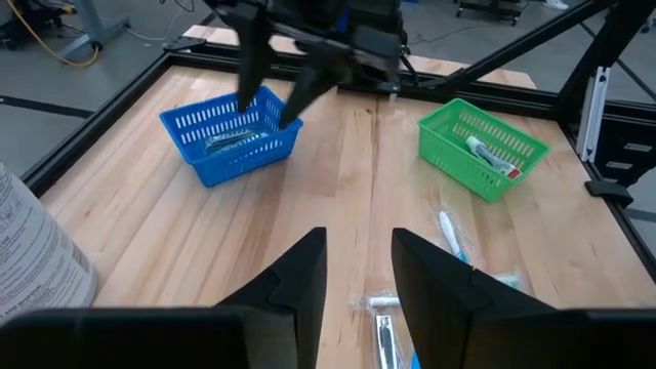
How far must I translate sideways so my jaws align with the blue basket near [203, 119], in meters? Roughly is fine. From here, 0.19 m to the left.
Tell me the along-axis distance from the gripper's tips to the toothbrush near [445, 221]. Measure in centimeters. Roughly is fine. Close to 27 cm.
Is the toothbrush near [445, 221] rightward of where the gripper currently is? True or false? True.
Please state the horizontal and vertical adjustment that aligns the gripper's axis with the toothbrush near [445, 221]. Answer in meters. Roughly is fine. Shift 0.13 m to the right and 0.12 m down.
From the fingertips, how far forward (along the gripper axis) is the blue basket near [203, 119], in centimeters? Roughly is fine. 37 cm.
